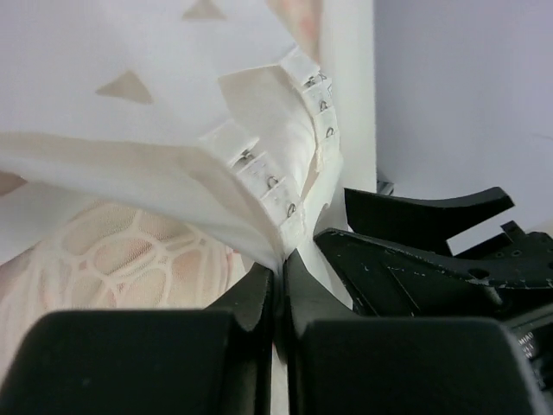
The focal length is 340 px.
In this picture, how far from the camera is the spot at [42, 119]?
Approximately 0.149m.
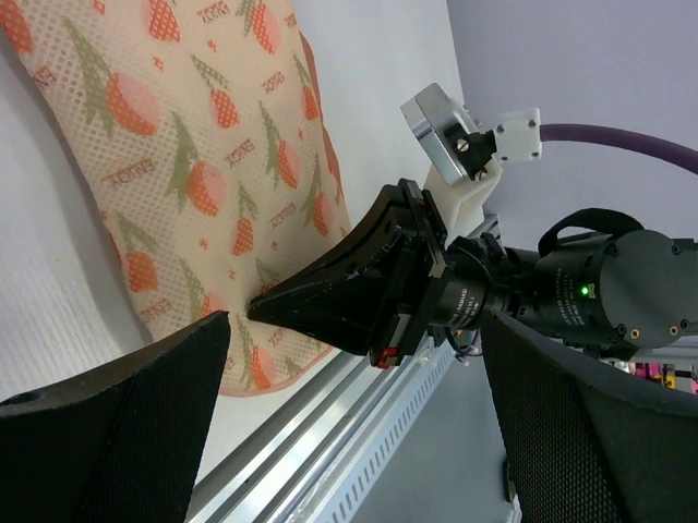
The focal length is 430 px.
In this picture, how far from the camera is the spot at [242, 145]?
Approximately 0.247m.
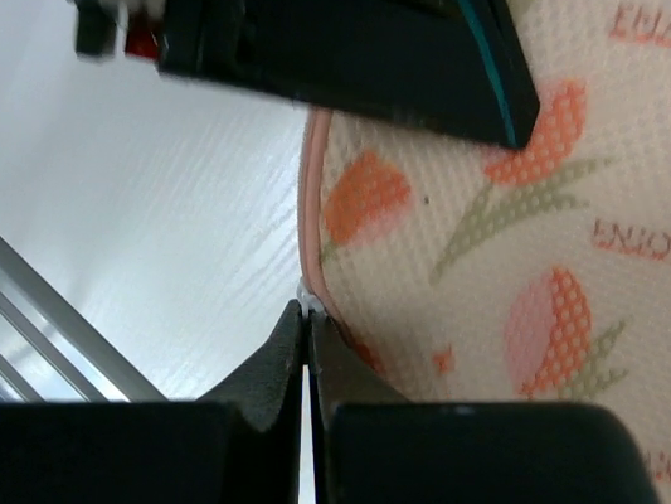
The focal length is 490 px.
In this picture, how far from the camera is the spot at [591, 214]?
Approximately 0.115m.
